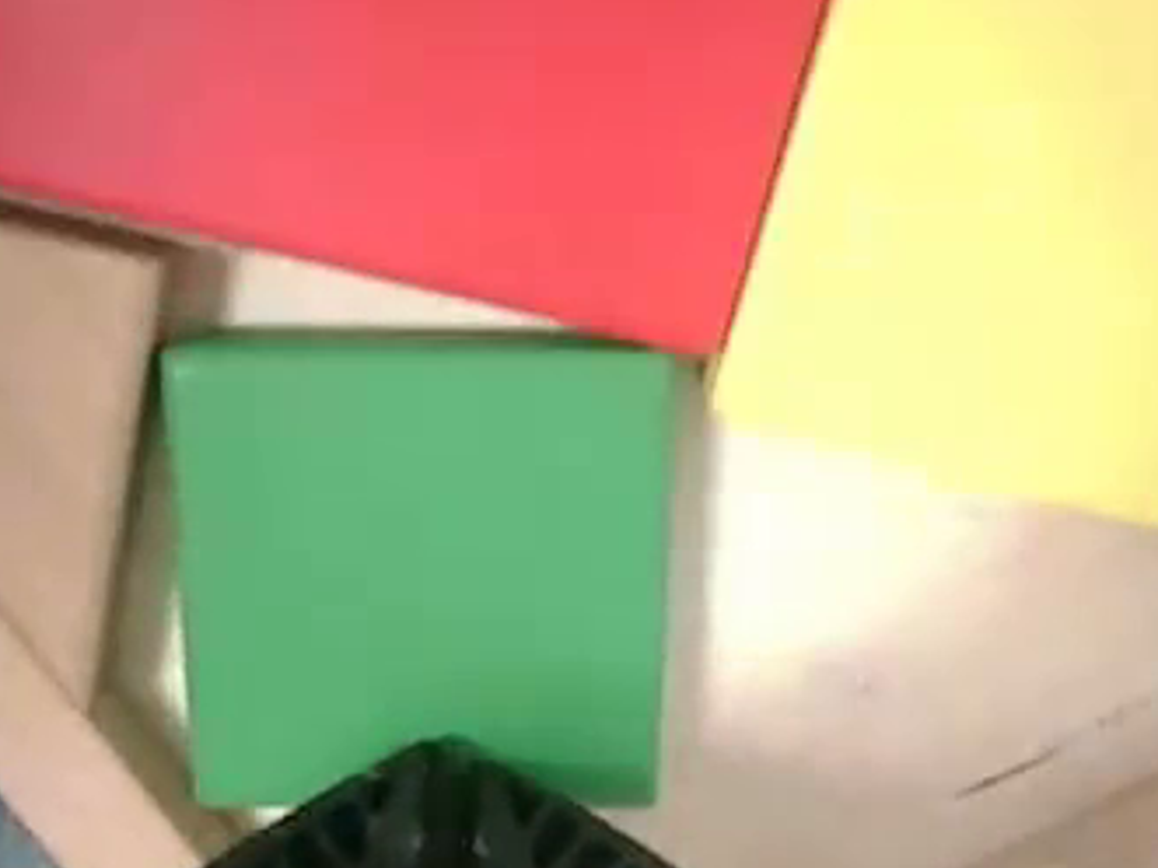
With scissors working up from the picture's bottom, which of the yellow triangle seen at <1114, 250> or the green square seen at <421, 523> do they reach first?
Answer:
the green square
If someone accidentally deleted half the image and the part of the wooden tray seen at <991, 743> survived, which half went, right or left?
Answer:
left
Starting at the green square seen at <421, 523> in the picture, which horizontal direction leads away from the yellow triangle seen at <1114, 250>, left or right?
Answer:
left
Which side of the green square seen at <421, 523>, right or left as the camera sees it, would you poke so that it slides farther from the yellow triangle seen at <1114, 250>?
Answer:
right
